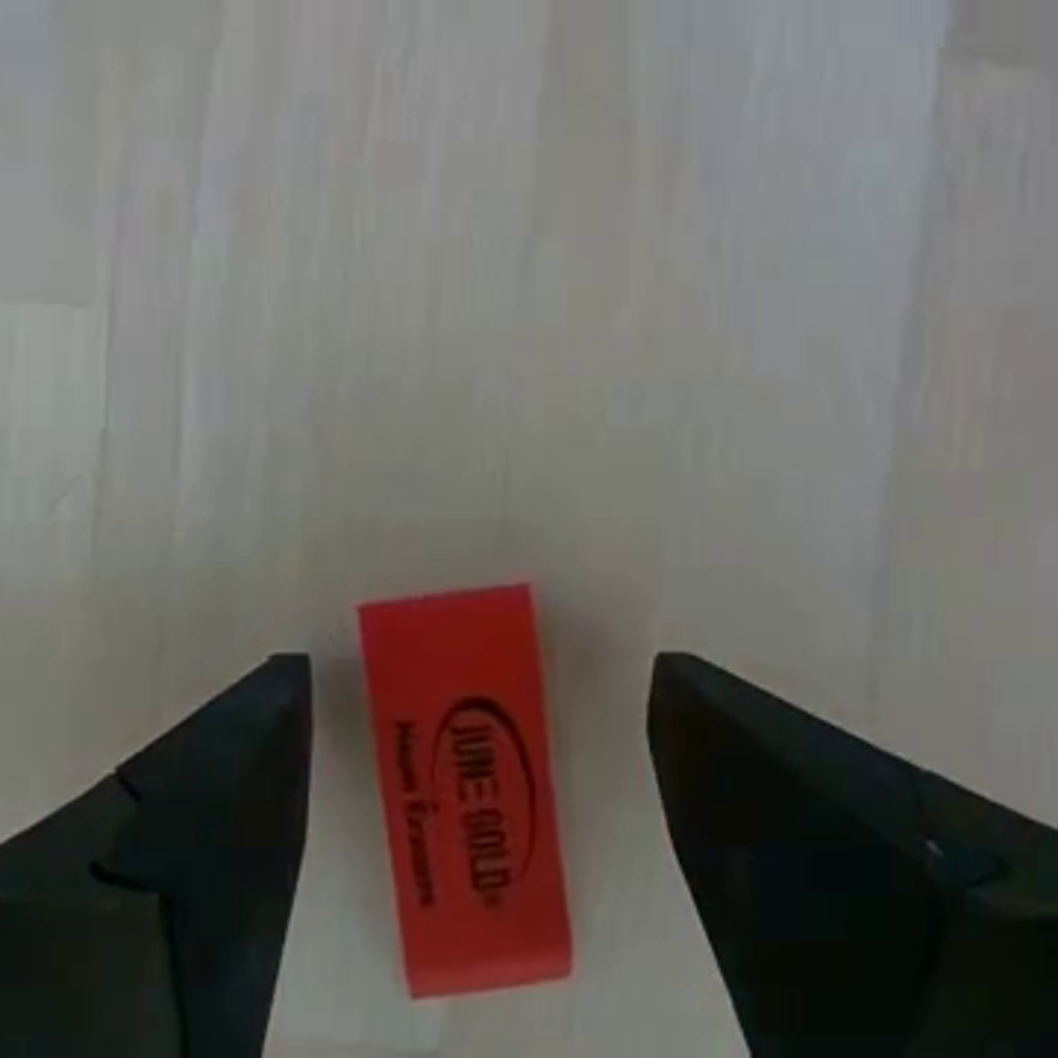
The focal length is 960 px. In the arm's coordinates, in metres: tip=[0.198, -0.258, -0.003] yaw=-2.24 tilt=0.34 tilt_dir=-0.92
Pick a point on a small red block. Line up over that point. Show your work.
Small red block: at (454, 650)
Spot straight below the gripper: (473, 701)
Error right in the image ≈ -0.002 m
Error up in the image ≈ 0.006 m
Image right, in the arm's axes = (cos(yaw), sin(yaw)) = (cos(-2.24), sin(-2.24)) = (-0.620, -0.784)
Image up, in the arm's axes = (-sin(yaw), cos(yaw)) = (0.784, -0.620)
Move = error right × image right + error up × image up = -0.002 × (-0.620, -0.784) + 0.006 × (0.784, -0.620) = (0.006, -0.002) m
Target = tip + move = (0.198, -0.258) + (0.006, -0.002) = (0.204, -0.260) m
Distance to move = √(0.006² + (-0.002)²) = 0.006 m
Lined up to begin with (within 0.02 m)? 0.006 < 0.02, so yes
